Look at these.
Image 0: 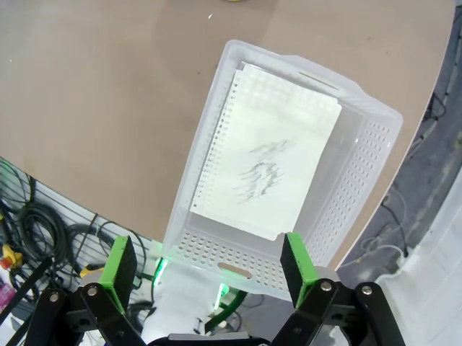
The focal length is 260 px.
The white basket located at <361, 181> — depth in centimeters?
approx. 29.8 cm
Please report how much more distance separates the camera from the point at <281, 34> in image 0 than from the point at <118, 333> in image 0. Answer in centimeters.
approx. 23.4 cm
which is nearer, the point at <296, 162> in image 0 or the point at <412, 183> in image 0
the point at <296, 162> in image 0
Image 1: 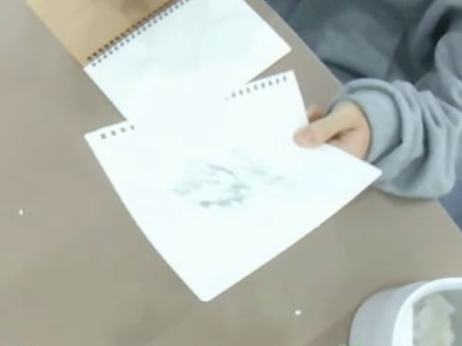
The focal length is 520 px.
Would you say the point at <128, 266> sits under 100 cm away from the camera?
yes
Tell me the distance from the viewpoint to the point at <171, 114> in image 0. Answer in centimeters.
approx. 35.3 cm
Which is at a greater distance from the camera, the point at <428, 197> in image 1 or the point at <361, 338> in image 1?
the point at <428, 197> in image 1
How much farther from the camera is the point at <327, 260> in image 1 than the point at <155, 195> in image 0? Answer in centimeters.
15.7 cm
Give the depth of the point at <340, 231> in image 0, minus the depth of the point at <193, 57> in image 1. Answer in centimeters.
-30.6 cm
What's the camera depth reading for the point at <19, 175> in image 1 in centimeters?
approx. 56.4 cm
